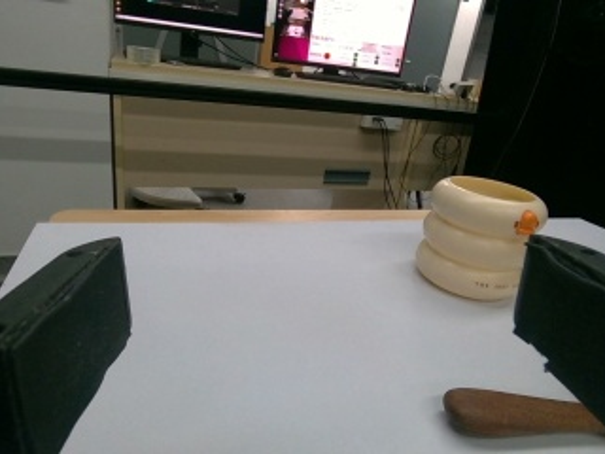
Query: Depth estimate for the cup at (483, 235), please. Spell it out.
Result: thirty-seven centimetres
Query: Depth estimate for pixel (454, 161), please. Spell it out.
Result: one hundred eighty-seven centimetres
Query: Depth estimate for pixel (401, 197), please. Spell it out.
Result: one hundred eighty-five centimetres
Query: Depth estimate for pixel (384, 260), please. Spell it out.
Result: forty-five centimetres
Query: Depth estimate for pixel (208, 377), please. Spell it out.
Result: twenty-five centimetres
